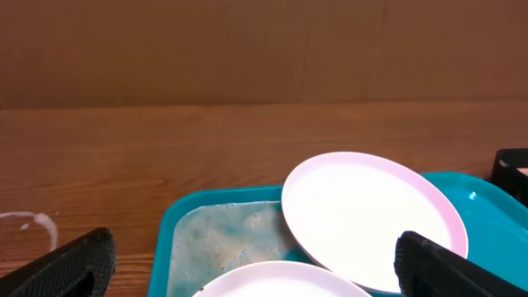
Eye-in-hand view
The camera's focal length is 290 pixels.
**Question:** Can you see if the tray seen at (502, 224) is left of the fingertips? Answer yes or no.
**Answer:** No.

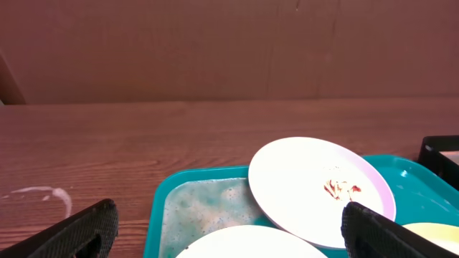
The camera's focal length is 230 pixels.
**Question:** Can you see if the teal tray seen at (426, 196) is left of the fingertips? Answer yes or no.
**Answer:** No.

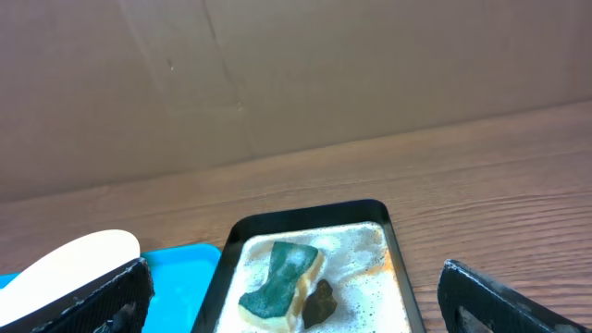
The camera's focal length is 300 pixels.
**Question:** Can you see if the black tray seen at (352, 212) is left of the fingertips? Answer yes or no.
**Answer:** No.

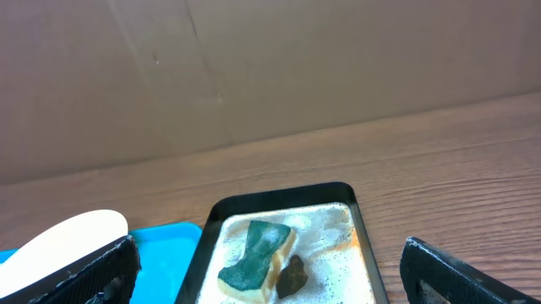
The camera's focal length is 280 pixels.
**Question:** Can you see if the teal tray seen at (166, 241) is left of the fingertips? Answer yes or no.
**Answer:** Yes.

